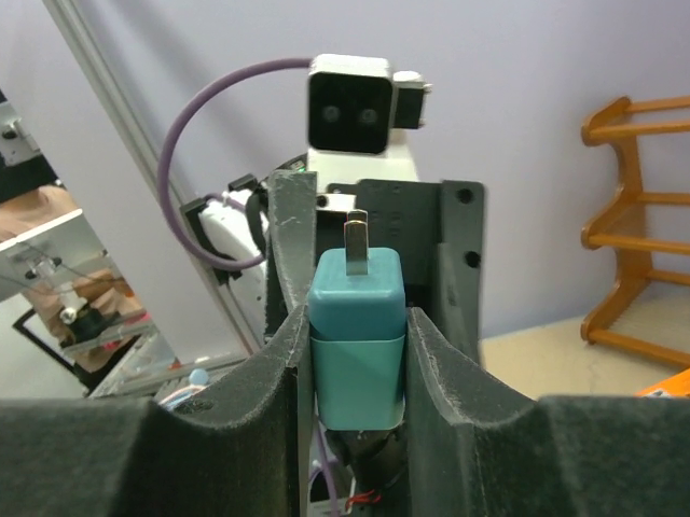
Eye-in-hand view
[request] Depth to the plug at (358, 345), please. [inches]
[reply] 4.9 in
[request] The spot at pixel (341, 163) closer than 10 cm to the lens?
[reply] No
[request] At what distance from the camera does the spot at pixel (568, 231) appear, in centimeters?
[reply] 71.4 cm
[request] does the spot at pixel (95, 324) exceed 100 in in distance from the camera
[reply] No
